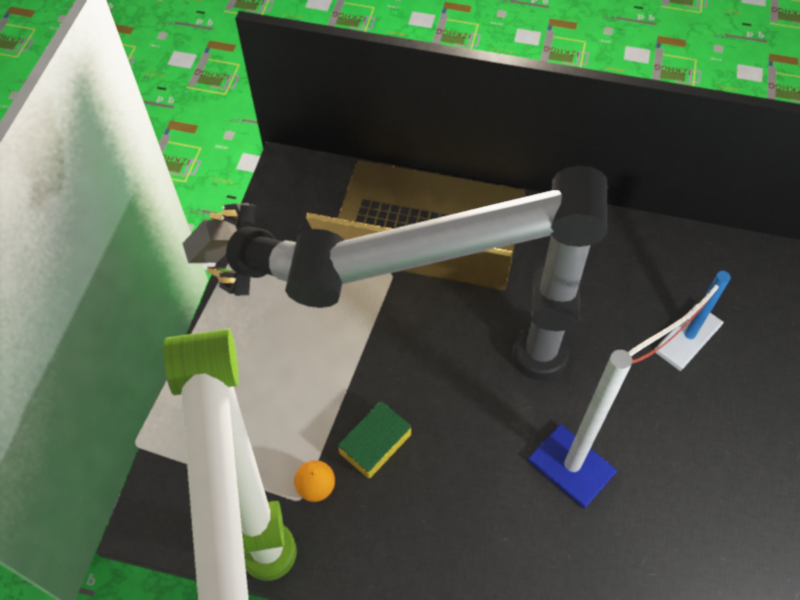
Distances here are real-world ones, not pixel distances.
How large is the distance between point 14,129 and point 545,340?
89.6cm

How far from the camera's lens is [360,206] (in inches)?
65.38

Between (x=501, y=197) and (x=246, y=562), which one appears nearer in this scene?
(x=246, y=562)

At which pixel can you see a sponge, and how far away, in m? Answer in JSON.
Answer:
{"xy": [375, 439], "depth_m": 1.398}

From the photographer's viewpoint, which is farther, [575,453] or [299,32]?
[299,32]

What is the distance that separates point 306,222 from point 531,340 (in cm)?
49.7

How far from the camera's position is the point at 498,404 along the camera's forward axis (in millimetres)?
1466

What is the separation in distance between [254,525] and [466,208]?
0.747 meters

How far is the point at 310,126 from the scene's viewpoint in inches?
66.47

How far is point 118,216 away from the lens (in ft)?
5.826

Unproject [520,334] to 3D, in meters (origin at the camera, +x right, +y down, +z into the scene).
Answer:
(0.204, 0.059, 1.493)

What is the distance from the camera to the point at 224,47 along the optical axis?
9.217 feet

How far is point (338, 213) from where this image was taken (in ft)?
5.473

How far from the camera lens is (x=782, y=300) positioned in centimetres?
156.5

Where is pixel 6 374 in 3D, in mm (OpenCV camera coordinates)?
(-665, 126, 1488)

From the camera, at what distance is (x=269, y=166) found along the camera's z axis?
1.727m

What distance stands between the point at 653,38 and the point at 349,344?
5.972 ft

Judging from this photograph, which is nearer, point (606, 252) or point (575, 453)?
point (575, 453)
